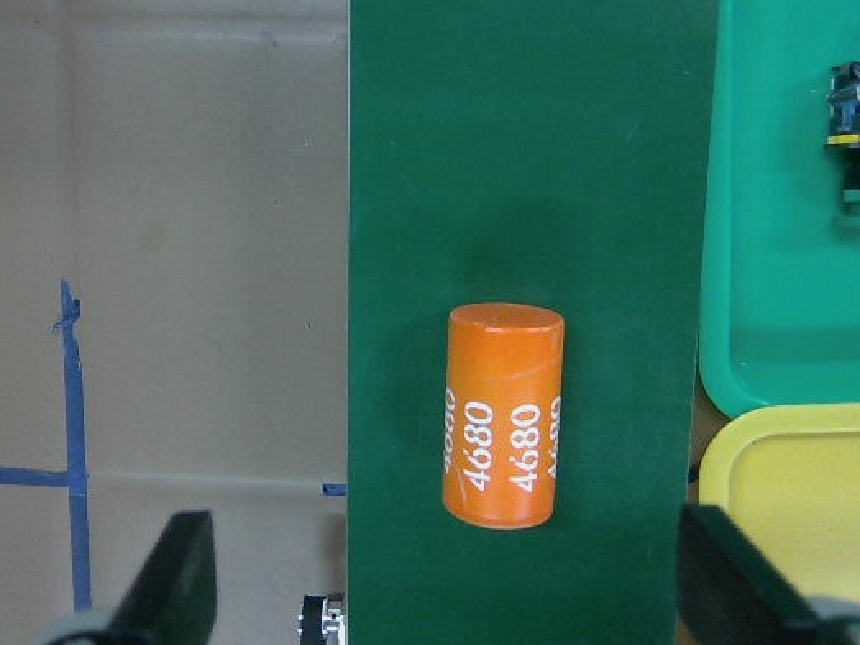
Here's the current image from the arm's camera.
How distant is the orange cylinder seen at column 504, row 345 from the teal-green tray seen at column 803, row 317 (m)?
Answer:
0.192 m
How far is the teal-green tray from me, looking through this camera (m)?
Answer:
0.384 m
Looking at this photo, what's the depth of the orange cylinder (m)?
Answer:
0.286 m
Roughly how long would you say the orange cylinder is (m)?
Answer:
0.088 m
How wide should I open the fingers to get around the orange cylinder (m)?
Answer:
0.046 m
